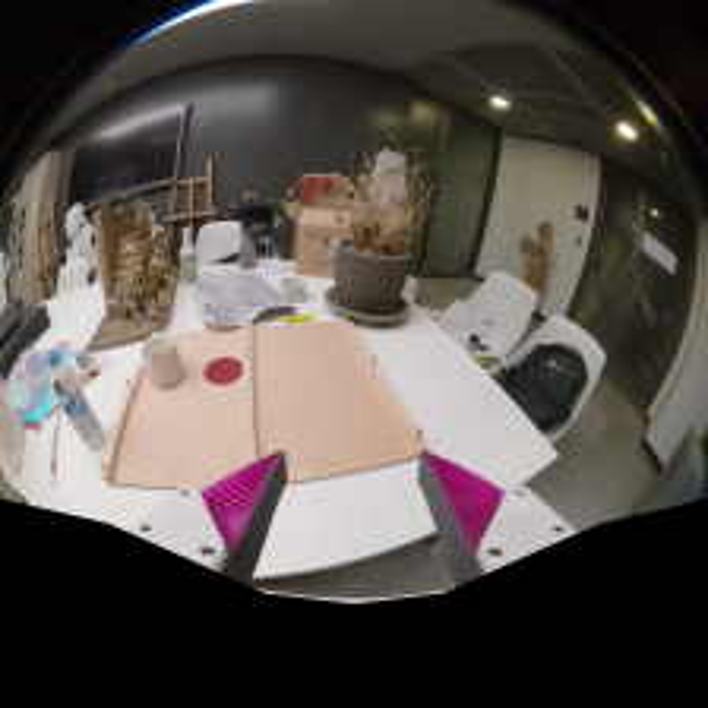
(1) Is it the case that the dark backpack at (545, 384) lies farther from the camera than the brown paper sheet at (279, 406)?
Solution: Yes.
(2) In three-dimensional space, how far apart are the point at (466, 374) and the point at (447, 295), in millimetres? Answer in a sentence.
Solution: A straight line from the point at (466, 374) to the point at (447, 295) would be 2920 mm long.
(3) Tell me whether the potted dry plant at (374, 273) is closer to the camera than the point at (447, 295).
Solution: Yes.
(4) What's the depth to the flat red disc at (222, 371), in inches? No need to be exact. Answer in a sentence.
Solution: From where the picture was taken, the flat red disc at (222, 371) is about 22 in away.
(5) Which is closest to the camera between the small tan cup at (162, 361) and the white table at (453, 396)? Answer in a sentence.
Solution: Weighing the small tan cup at (162, 361) against the white table at (453, 396) for camera distance, the nearer is the small tan cup.
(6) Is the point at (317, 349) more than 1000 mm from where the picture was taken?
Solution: No.
